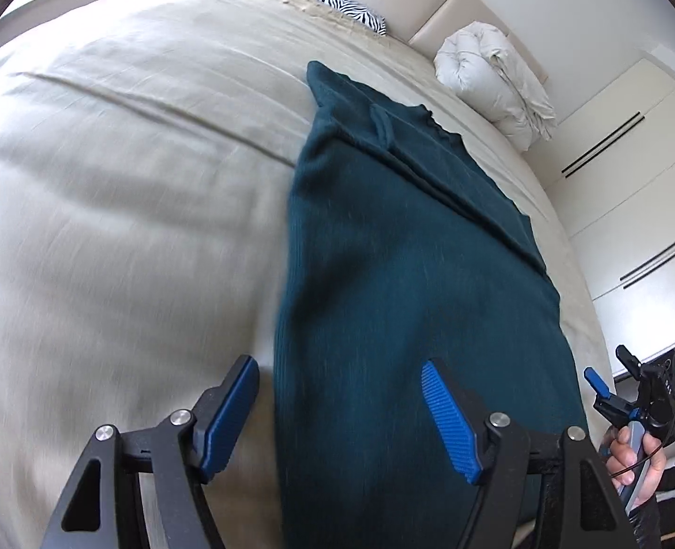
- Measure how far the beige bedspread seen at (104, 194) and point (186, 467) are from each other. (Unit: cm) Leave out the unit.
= 12.1
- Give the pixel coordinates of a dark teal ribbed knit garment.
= (386, 265)
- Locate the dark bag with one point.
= Can't see any dark bag
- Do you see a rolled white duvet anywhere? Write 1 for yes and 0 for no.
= 1
